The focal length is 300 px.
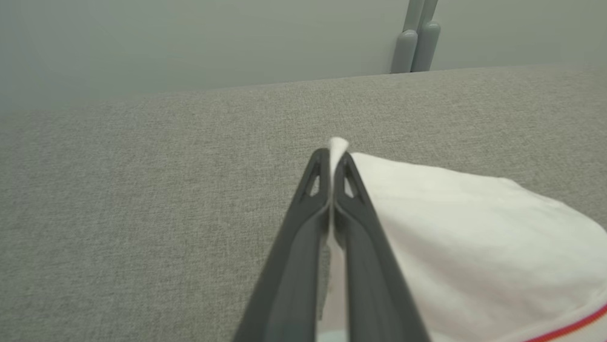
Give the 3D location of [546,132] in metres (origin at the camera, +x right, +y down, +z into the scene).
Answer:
(0.181, -0.028, 0.204)

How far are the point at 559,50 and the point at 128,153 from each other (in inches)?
34.51

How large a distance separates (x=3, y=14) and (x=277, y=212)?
52.2 cm

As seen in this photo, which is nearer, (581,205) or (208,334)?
(208,334)

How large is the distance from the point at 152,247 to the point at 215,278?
4.0 cm

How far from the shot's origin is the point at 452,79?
251mm

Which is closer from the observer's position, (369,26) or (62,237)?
(62,237)

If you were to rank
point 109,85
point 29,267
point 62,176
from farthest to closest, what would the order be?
point 109,85 > point 62,176 > point 29,267

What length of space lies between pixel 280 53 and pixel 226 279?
44.6cm

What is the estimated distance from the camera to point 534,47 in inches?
24.17

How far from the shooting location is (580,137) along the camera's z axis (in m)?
0.200

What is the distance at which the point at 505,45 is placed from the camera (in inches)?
23.57

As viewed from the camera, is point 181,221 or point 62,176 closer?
point 181,221

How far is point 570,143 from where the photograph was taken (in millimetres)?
196

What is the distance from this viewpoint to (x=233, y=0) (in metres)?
0.432

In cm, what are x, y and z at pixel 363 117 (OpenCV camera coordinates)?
(4.6, -4.1, 22.0)

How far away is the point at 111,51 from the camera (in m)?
0.465

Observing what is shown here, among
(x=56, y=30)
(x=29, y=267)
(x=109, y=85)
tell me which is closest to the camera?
(x=29, y=267)

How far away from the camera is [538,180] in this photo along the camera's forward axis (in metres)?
0.179

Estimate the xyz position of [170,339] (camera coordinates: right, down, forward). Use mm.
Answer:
(-59, 75, 141)

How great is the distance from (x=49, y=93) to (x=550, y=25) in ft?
3.242

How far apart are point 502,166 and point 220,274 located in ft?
0.604

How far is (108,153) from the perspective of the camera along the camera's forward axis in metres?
0.206
